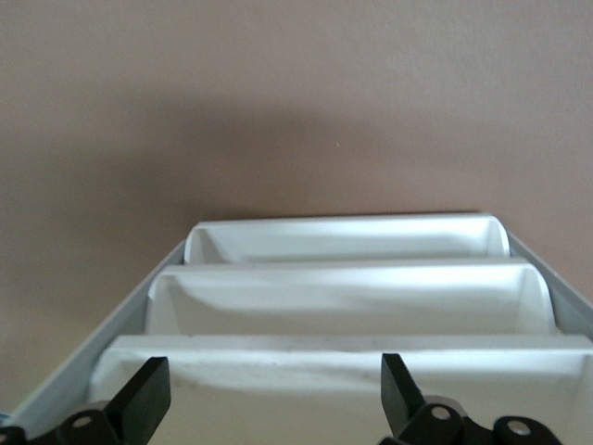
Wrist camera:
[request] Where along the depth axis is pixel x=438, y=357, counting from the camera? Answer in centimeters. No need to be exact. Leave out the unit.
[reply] 17
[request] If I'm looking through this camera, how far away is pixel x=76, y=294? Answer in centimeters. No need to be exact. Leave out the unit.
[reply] 37
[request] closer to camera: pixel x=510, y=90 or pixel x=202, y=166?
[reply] pixel x=510, y=90
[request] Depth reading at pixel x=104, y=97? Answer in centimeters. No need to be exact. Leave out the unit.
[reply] 29
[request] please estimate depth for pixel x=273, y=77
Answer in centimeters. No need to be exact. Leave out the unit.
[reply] 27
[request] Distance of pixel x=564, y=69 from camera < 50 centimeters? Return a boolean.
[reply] true
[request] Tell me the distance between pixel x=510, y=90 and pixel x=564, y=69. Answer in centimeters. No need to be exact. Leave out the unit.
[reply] 4
